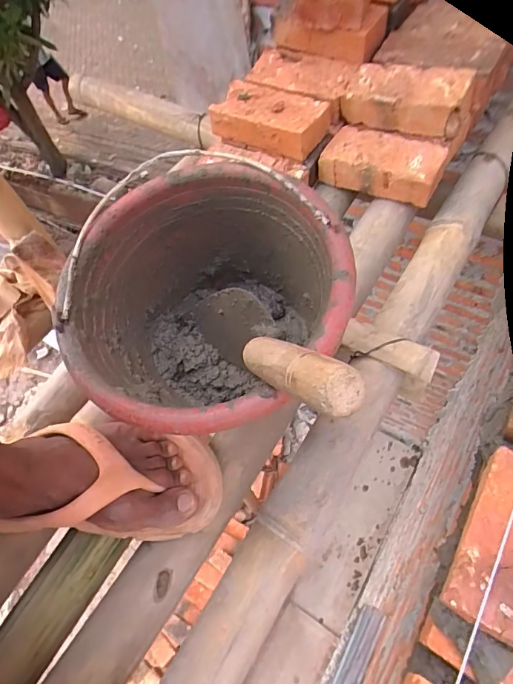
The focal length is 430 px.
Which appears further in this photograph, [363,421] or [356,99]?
[356,99]

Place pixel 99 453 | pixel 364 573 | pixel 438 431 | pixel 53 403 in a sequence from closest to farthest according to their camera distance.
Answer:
pixel 99 453 < pixel 53 403 < pixel 364 573 < pixel 438 431

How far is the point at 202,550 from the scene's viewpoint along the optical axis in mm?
412

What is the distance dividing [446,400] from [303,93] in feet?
5.41

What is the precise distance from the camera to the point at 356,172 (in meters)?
0.57

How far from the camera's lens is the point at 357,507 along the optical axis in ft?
7.62

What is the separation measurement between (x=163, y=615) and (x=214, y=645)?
58mm

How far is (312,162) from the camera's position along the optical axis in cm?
59.5

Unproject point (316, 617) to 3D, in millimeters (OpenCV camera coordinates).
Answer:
(282, 1300, 2011)

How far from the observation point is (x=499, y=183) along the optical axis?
22.57 inches

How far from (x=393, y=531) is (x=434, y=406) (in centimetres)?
69.0

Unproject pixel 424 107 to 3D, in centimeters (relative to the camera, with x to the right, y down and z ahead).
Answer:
(21.0, -29.3, 53.3)

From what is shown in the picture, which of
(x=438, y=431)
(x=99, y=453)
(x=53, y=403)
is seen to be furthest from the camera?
(x=438, y=431)

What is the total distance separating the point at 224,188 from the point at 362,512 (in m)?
2.25

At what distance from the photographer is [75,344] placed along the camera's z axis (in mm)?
347

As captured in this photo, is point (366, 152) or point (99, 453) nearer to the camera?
point (99, 453)

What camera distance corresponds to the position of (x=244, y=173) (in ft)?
1.30

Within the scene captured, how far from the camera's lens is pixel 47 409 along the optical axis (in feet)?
1.65

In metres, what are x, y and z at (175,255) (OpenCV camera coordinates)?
(-0.088, -0.094, 0.462)

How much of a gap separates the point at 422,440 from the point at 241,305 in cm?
222.8

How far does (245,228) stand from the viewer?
440 millimetres

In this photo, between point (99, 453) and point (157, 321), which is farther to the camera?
point (157, 321)

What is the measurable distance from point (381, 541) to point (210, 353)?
207.7cm
